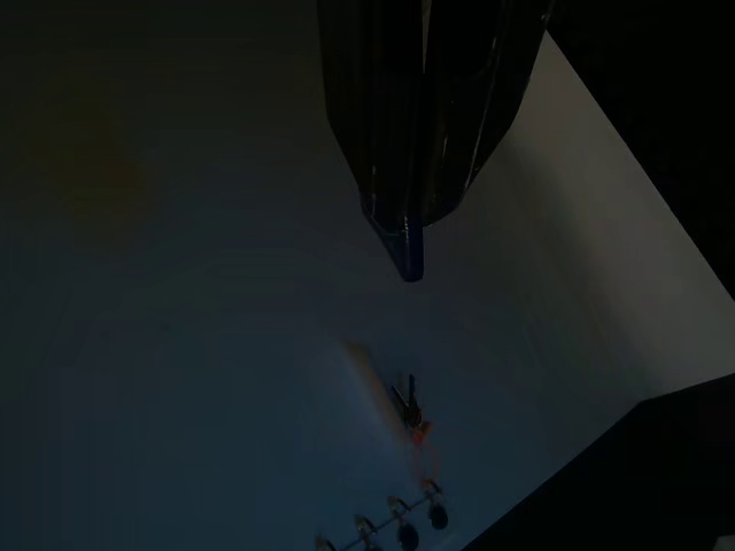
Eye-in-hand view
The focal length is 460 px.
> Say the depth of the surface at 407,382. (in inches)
About 19 in.
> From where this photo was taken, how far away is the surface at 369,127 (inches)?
Approximately 3 in.
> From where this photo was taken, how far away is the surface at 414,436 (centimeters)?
Close to 45 cm.
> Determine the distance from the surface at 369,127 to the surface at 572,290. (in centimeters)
It comes to 85 cm.
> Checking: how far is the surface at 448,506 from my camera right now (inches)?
Estimated at 17 in.
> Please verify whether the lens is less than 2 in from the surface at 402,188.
no
